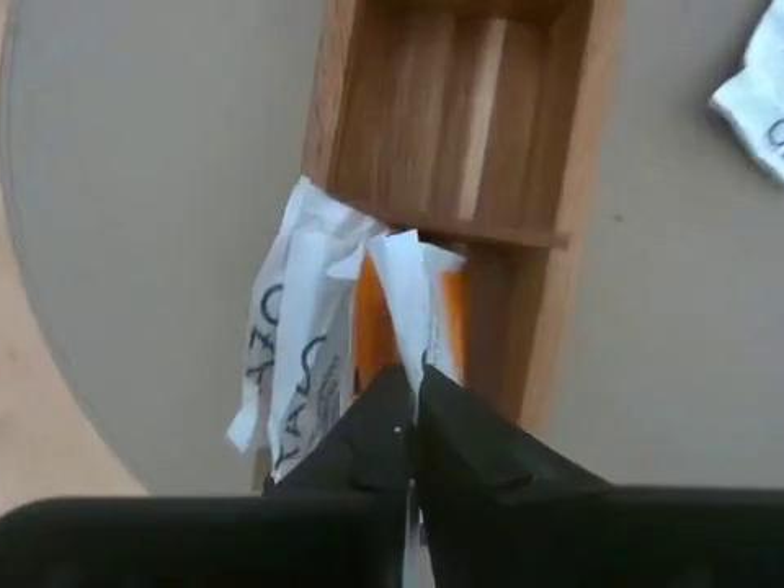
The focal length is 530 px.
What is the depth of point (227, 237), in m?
0.190
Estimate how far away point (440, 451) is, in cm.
8.0
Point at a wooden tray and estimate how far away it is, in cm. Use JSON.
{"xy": [458, 103], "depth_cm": 18.2}
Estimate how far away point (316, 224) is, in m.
0.122
